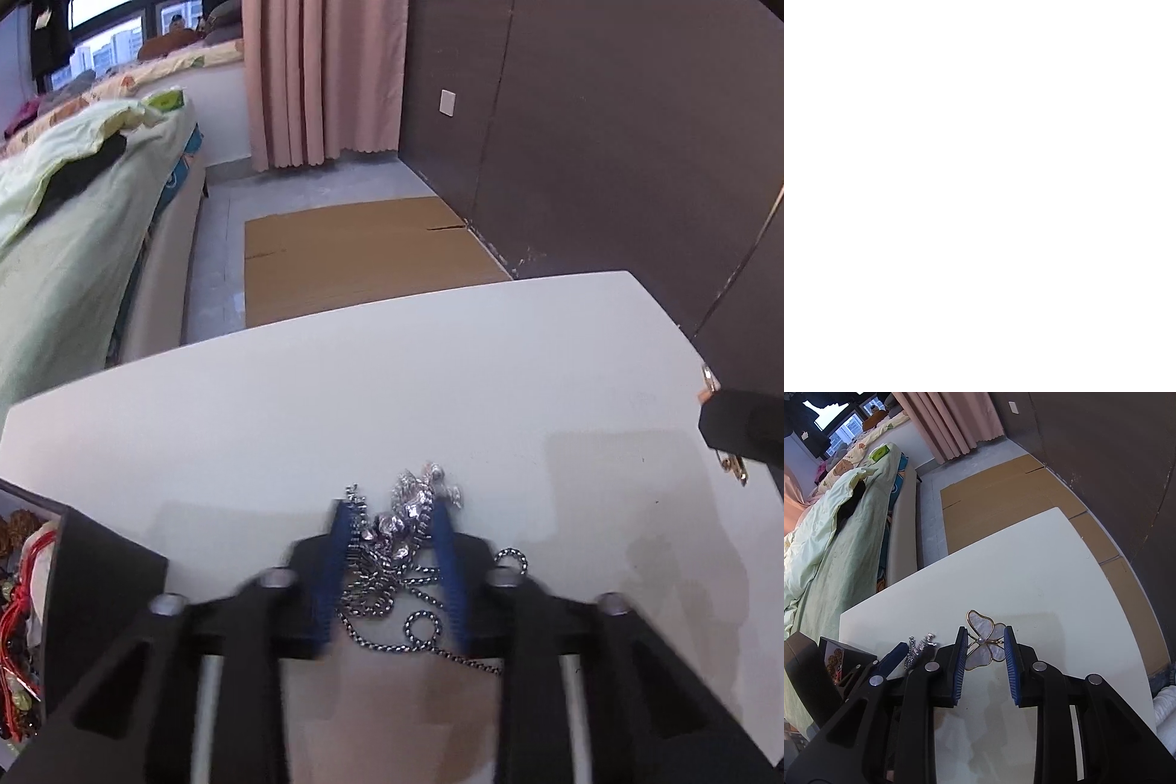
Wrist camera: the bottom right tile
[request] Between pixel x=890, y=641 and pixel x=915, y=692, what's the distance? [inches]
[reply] Just about 8.2 in.
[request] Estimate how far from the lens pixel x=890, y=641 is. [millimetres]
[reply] 237 mm.
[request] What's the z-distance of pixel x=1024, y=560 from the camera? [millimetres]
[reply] Depth: 206 mm.
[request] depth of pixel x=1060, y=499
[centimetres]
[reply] About 76.7 cm from the camera.
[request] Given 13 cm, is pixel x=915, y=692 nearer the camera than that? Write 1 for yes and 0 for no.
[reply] 1
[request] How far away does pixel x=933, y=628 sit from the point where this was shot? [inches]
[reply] About 8.6 in from the camera.
